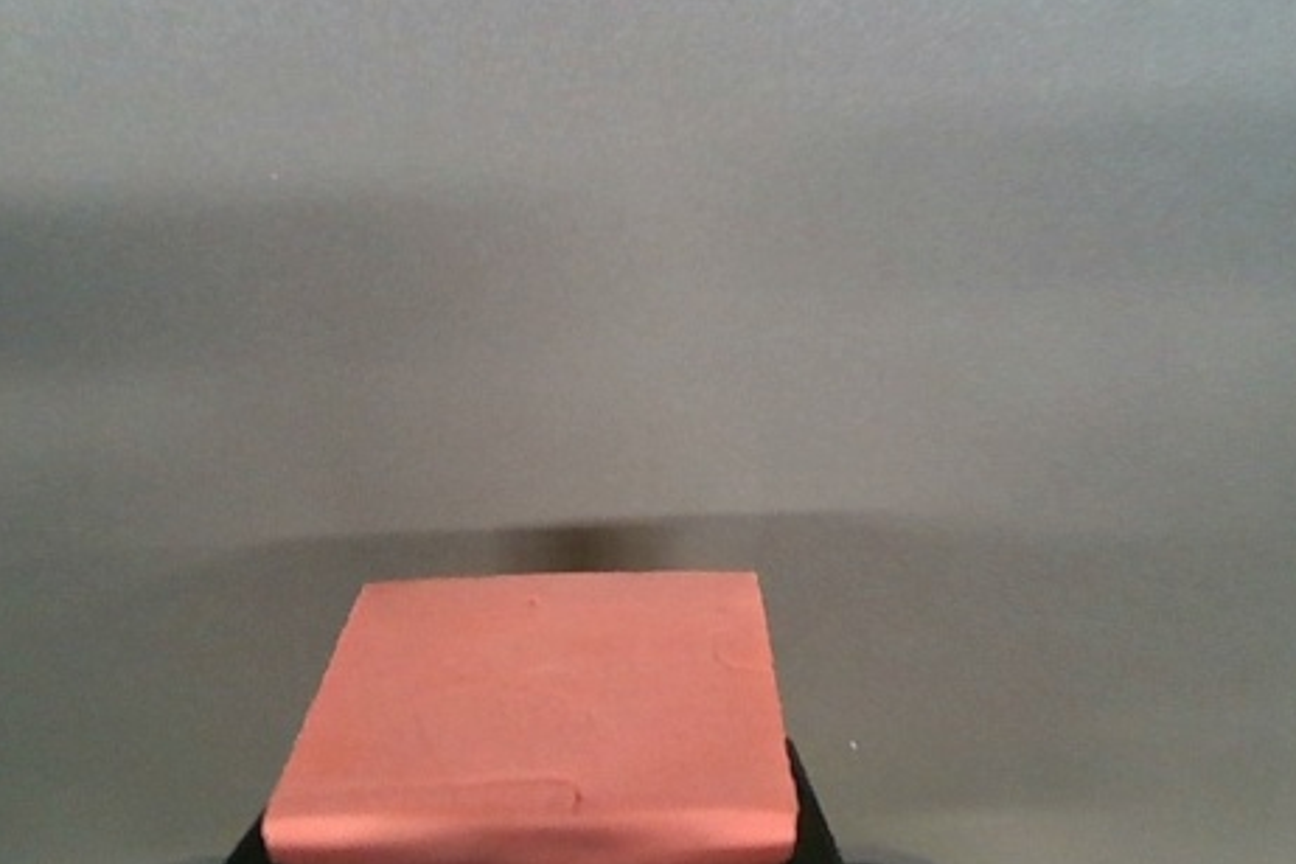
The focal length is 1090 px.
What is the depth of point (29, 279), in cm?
19.5
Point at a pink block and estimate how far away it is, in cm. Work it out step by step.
Location: (534, 809)
Edges: (267, 813), (795, 813)
Size in the image = 795 - 267 = 528 px
Real size ~ 5.8 cm
Distance from the camera = focal length * real size / size in the image = 1090 * 5.8 / 528 = 12.0 cm
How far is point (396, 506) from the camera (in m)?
0.207
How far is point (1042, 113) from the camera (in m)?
0.186
